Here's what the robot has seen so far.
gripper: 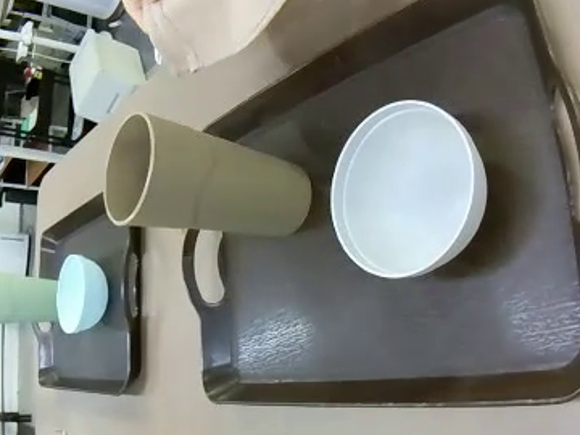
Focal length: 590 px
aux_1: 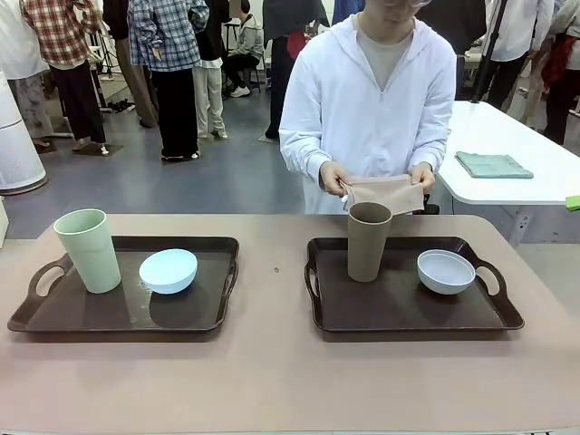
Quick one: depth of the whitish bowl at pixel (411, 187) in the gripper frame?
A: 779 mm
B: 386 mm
B
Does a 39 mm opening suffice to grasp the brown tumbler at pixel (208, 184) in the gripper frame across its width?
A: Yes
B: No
B
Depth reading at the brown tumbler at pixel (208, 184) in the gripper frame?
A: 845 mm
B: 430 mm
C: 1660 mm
B
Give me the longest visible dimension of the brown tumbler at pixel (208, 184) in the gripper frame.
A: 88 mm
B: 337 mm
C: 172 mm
C
